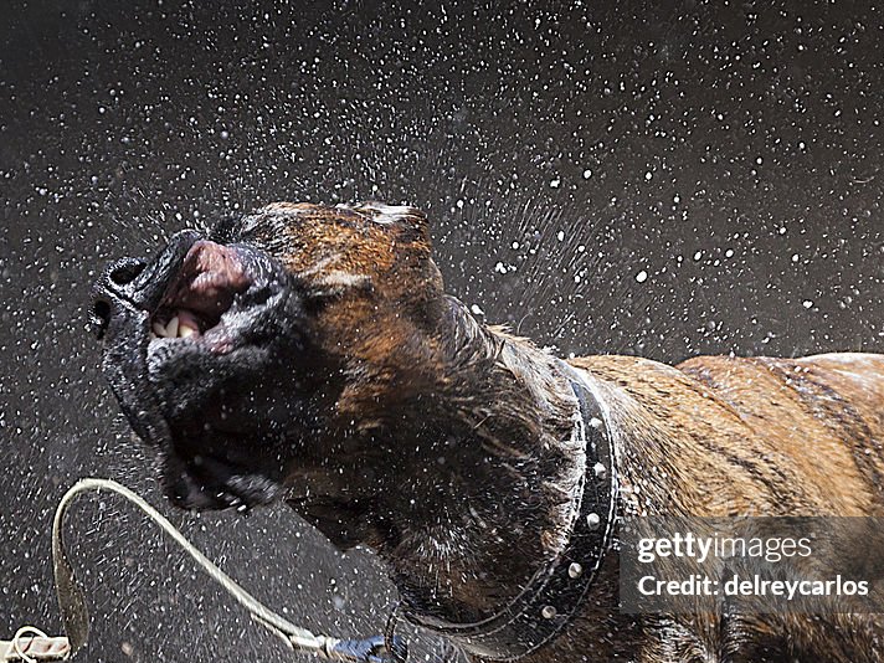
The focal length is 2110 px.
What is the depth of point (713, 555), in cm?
141.1
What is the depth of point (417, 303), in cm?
129.4
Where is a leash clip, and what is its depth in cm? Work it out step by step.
Location: (397, 649)
Opposite edges: (338, 642), (450, 661)
Apparent size = √((450 - 338)² + (661 - 642)²) = 114 px
Physical size ≈ 8.0 cm
Depth = focal length × physical size / apparent size = 2110 × 8.0 / 114 = 148.1 cm
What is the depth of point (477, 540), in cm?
134.5
